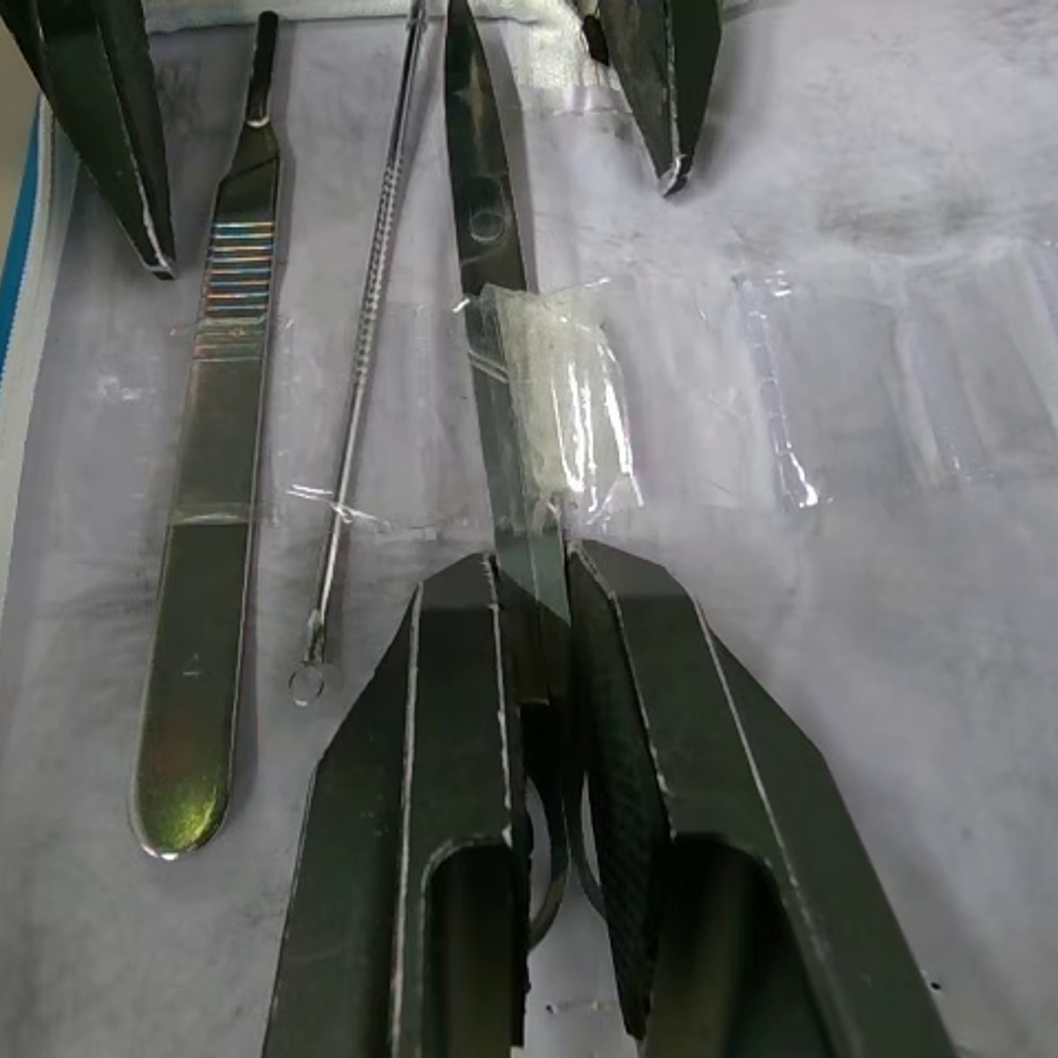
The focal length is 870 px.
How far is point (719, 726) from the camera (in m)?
0.066
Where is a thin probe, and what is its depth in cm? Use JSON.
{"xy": [364, 331], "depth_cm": 11.7}
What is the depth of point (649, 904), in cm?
6.2
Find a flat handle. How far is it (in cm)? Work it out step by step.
Pixel: (210, 510)
Edge pixels: (181, 431), (260, 441)
Apparent size = √((260 - 181)² + (441 - 431)²) = 80 px
Physical size ≈ 1.0 cm
Depth = focal length × physical size / apparent size = 870 × 1.0 / 80 = 10.9 cm
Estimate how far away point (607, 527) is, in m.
0.106
